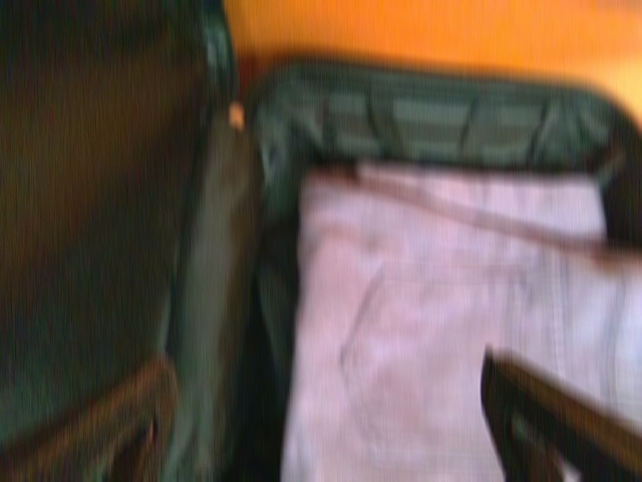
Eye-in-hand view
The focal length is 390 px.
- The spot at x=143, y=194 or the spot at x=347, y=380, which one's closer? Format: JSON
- {"value": "spot at x=143, y=194"}
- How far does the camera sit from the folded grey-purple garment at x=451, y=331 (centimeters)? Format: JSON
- {"value_cm": 26.9}
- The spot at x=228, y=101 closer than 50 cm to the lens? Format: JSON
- {"value": true}
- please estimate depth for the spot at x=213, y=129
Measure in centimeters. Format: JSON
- {"value_cm": 26.2}
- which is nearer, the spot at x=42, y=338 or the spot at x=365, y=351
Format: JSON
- {"value": "spot at x=42, y=338"}
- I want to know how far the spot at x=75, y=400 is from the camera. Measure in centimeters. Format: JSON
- {"value_cm": 16.3}
